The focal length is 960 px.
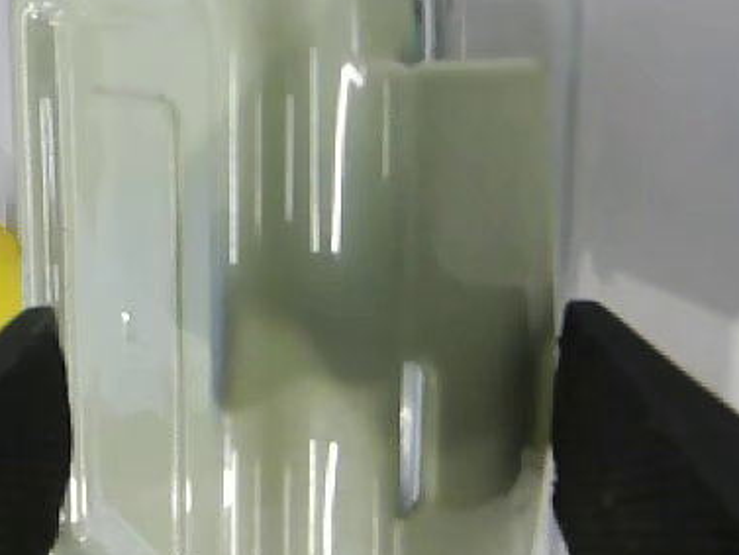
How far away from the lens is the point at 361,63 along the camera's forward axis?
9.6cm

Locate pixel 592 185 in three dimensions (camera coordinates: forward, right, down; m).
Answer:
(0.149, 0.034, -0.014)

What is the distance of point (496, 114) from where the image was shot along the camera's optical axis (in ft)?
0.330

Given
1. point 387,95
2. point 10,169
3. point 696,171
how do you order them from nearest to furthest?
point 387,95, point 696,171, point 10,169

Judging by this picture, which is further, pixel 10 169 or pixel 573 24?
pixel 10 169

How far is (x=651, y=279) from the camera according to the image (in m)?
0.144

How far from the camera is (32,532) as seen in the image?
0.108 m

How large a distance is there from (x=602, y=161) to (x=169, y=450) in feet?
0.249

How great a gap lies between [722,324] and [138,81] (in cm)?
8.6

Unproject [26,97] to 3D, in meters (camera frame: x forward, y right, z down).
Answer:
(0.157, -0.058, -0.030)

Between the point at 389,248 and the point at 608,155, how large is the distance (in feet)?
0.193

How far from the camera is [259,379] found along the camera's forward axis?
11.3cm

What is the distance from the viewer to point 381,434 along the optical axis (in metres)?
0.107

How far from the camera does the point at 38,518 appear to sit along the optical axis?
110 mm

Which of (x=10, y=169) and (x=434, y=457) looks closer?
(x=434, y=457)

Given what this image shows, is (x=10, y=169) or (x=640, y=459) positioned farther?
(x=10, y=169)

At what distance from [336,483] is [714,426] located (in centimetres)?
4.1

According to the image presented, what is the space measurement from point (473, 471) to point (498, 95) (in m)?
0.042

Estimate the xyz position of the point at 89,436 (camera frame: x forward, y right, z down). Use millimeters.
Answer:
(158, -45, 26)

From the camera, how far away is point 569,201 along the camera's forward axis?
0.153m

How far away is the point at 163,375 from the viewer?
131 millimetres

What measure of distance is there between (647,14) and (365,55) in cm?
5.9

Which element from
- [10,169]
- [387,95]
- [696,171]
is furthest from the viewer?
[10,169]
